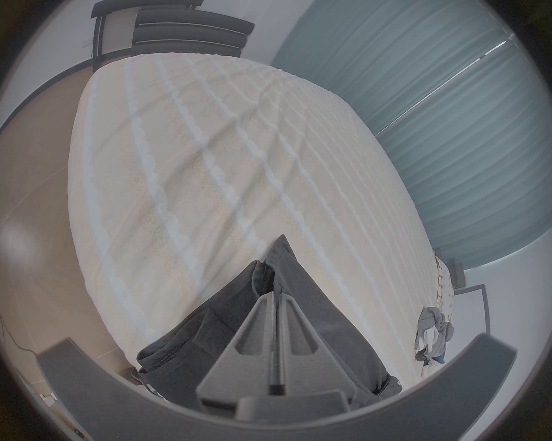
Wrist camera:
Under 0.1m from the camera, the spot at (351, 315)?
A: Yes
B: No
B
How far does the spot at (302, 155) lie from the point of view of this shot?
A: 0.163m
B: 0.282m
B
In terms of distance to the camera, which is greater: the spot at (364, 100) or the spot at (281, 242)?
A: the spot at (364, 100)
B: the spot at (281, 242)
A
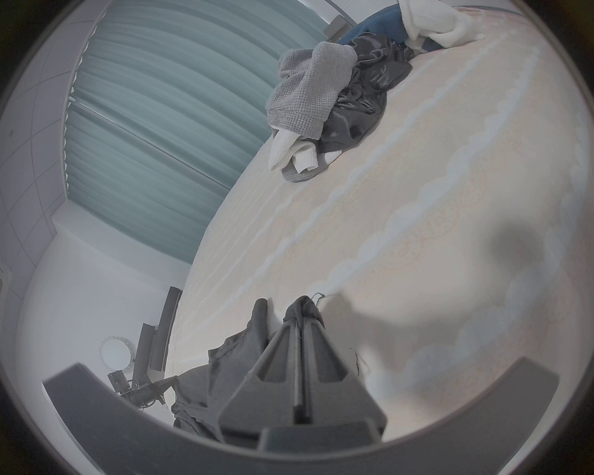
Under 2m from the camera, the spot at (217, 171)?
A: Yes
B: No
A
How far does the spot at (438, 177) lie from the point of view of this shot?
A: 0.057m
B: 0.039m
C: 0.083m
C
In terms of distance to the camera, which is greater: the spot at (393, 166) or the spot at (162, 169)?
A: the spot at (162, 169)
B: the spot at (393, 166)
A
